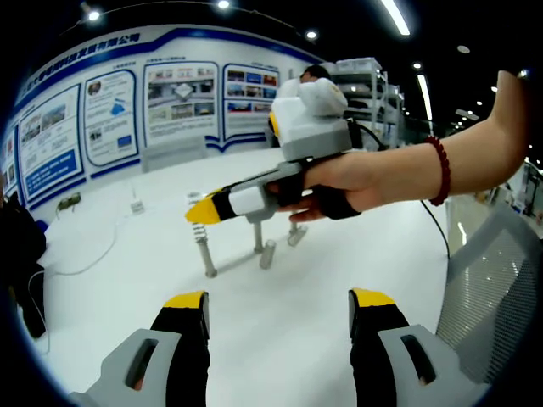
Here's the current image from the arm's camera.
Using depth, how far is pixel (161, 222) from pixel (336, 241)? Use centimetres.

Around 36.6cm.

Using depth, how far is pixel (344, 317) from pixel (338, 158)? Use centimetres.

Around 16.8cm.

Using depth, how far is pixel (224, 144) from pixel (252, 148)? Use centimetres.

Around 46.7cm.

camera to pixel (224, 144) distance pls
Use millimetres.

Around 2250mm.

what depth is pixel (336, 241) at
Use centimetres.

Around 29.4cm.

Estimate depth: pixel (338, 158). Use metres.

Around 0.148m.

